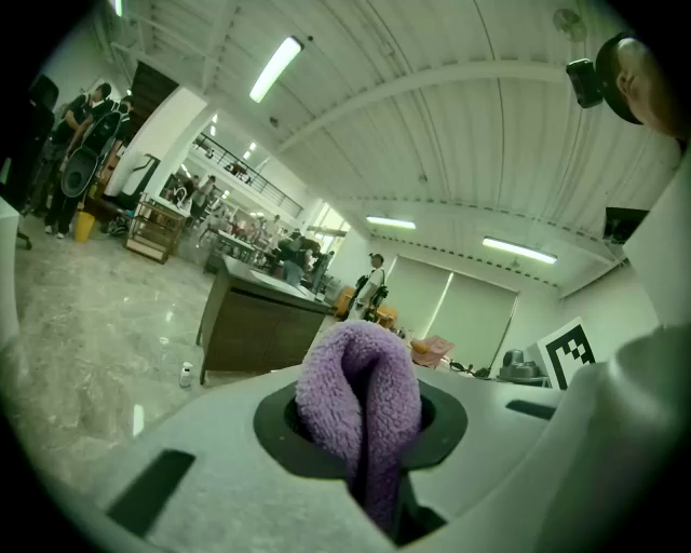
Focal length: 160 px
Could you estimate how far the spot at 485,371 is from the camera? 2.87 m
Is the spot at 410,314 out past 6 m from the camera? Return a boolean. False
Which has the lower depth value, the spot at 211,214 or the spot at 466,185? The spot at 466,185
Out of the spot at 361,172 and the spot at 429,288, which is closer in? The spot at 361,172
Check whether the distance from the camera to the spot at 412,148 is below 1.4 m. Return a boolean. False
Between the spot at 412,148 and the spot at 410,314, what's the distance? 3.92 m
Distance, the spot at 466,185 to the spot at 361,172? 1.84 m
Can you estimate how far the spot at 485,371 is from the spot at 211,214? 7.50 m
